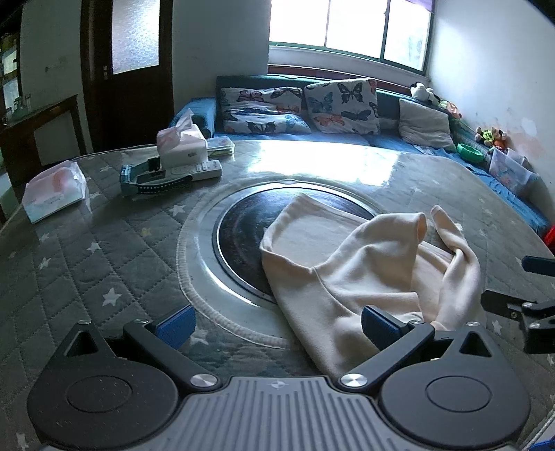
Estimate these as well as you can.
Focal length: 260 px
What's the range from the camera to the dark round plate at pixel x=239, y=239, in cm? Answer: 31.9 centimetres.
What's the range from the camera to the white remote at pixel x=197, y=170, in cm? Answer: 41.2 centimetres.
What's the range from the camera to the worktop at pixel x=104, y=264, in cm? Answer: 26.2 centimetres.
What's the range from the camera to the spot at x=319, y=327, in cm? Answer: 21.6 centimetres.
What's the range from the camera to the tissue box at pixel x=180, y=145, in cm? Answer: 41.1 centimetres.
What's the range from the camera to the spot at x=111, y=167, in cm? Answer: 46.3 centimetres.
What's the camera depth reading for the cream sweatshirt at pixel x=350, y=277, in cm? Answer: 27.2 centimetres.
